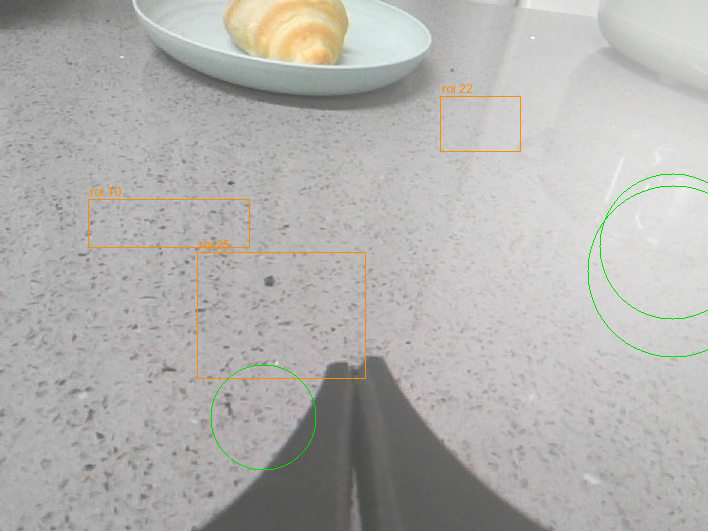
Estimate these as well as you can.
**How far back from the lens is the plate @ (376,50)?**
42 cm.

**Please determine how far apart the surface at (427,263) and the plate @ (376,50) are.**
25 cm.

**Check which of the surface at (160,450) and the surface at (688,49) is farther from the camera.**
The surface at (688,49).

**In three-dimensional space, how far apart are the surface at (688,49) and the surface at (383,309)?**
40 cm.

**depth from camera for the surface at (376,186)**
27 cm.

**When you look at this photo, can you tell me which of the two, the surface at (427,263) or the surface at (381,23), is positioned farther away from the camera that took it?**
The surface at (381,23).

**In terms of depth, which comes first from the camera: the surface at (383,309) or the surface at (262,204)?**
The surface at (383,309).

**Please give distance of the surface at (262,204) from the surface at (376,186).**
6 cm.

